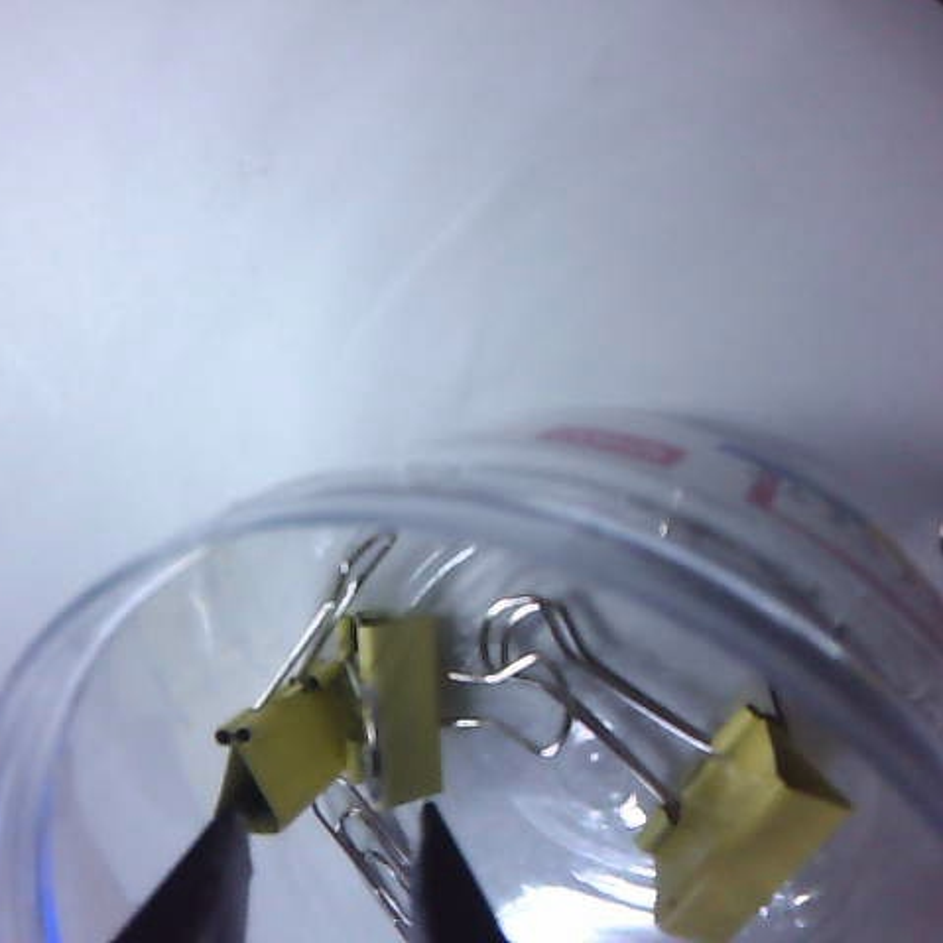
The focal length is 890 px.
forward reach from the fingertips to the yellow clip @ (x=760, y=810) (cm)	0.8
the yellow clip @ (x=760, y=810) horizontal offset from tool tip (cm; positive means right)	4.9
